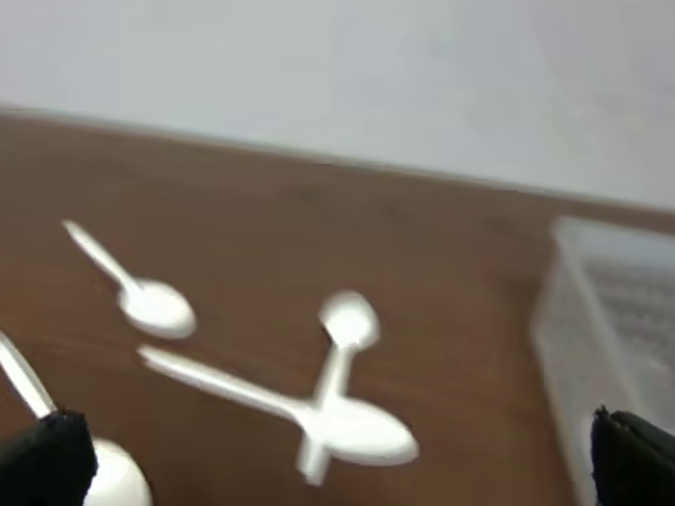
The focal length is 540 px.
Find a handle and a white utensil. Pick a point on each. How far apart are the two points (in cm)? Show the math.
Handle: pixel (187, 371), depth ≈ 31.7 cm
White utensil: pixel (157, 310), depth ≈ 34.8 cm
Difference across the image ≈ 4.3 cm
Depth difference = 34.8 - 31.7 = 3.1 cm
Total distance = √(difference across the image² + depth difference²) = √(4.3² + 3.1²) = 5.3 cm
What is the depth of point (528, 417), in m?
0.327
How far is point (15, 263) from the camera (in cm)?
37.9
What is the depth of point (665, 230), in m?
0.575
